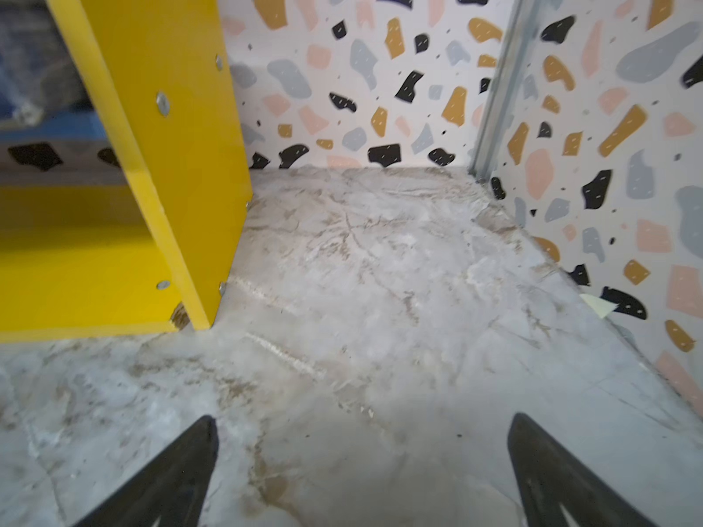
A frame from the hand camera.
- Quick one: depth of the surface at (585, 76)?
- 32.3 cm.
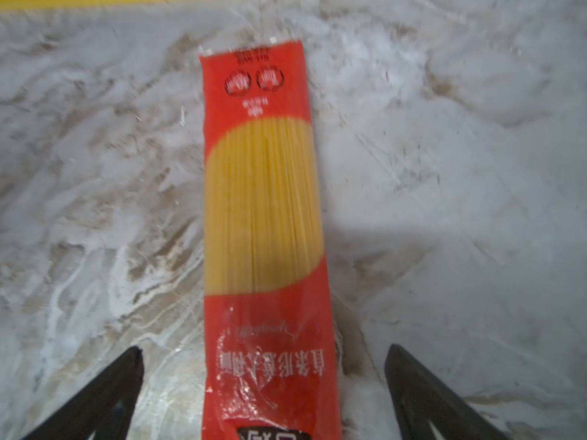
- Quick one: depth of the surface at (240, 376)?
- 13.5 cm.
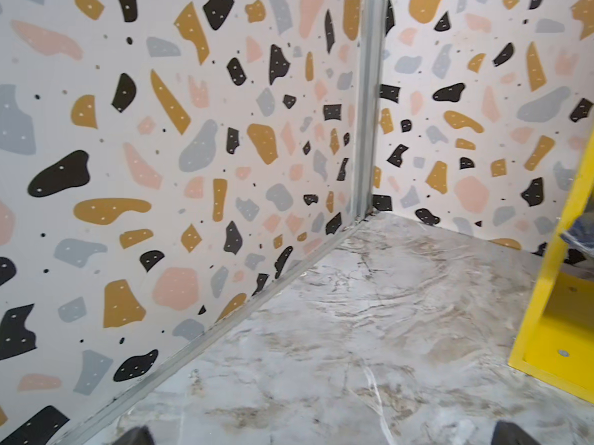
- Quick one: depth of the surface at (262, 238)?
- 50.3 cm.
